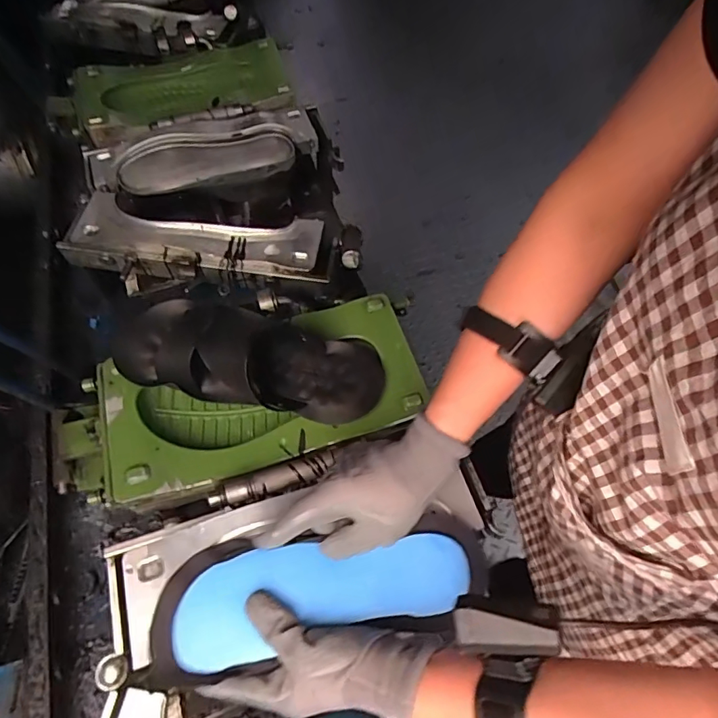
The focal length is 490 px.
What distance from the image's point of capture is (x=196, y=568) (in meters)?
0.434

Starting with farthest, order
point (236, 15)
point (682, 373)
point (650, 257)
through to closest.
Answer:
point (236, 15), point (650, 257), point (682, 373)

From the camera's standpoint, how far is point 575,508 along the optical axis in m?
0.378

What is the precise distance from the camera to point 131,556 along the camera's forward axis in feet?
1.528

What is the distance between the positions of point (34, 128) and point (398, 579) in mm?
1708

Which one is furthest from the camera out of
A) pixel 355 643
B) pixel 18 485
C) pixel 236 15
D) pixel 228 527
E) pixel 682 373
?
pixel 18 485

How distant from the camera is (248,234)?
26.81 inches

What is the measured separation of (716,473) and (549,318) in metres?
0.185

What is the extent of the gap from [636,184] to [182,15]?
3.441ft

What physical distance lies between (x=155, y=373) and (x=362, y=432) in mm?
242

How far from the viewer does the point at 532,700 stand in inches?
12.10

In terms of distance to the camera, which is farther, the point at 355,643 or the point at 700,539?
the point at 355,643

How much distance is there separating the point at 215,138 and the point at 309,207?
20.4cm

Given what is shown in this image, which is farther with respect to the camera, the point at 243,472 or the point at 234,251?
the point at 234,251

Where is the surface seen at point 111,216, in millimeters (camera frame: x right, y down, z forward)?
(-360, -208, 710)

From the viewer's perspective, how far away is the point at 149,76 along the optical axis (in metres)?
0.906

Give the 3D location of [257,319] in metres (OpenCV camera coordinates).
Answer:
(-0.121, -0.047, 0.582)

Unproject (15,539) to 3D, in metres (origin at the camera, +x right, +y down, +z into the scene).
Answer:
(-0.884, 0.463, 1.257)

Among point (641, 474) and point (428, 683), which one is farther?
point (428, 683)

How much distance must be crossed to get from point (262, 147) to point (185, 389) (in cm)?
43.3

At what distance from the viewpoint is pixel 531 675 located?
1.052 ft

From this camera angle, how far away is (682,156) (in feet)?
0.940

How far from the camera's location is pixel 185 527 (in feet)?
1.549
